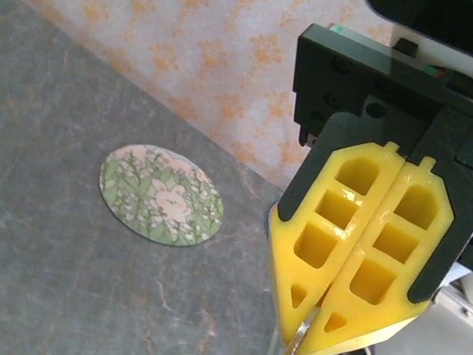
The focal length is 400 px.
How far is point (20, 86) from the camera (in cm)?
52.6
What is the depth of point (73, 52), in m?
0.626
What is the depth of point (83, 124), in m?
0.551
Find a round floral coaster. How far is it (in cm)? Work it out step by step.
Position in the image: (161, 195)
Edges: (102, 166), (220, 225)
Span in pixels = √((220 − 102)² + (225 − 166)²) = 132 px
True span ≈ 18.0 cm
Depth = focal length × true span ÷ span in pixels = 400 × 18.0 ÷ 132 = 54.5 cm
